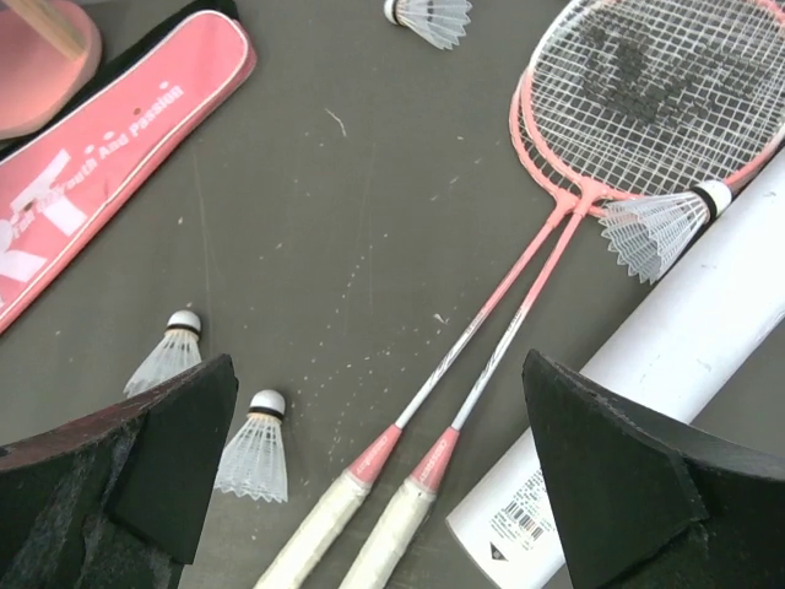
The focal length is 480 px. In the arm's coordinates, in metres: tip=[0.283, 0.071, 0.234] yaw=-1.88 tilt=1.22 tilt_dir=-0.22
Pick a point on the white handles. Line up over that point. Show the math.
White handles: at (313, 534)
Spot straight below the gripper: (450, 420)
Gap right in the picture ≈ -0.098 m
Gap up in the picture ≈ -0.077 m
Picture right, in the arm's axes = (cos(yaw), sin(yaw)) = (cos(-1.88), sin(-1.88)) = (-0.304, -0.953)
Picture up, in the arm's axes = (-sin(yaw), cos(yaw)) = (0.953, -0.304)
Move = gap right · picture right + gap up · picture up = -0.098 · (-0.304, -0.953) + (-0.077) · (0.953, -0.304) = (-0.044, 0.117) m
New position = tip + move = (0.283, 0.071) + (-0.044, 0.117) = (0.239, 0.188) m
Distance to move = √((-0.044)² + 0.117²) = 0.125 m
Lined up before the move (within 0.02 m)? 0.125 ≥ 0.02, so no
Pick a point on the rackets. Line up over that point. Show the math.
Rackets: at (650, 100)
Spot straight below the gripper: (450, 420)
Gap right in the picture ≈ 0.169 m
Gap up in the picture ≈ 0.243 m
Picture right, in the arm's axes = (cos(yaw), sin(yaw)) = (cos(-1.88), sin(-1.88)) = (-0.304, -0.953)
Picture up, in the arm's axes = (-sin(yaw), cos(yaw)) = (0.953, -0.304)
Move = gap right · picture right + gap up · picture up = 0.169 · (-0.304, -0.953) + 0.243 · (0.953, -0.304) = (0.180, -0.235) m
New position = tip + move = (0.283, 0.071) + (0.180, -0.235) = (0.463, -0.164) m
Distance to move = √(0.180² + (-0.235)²) = 0.296 m
Lined up before the move (within 0.02 m)? 0.296 ≥ 0.02, so no
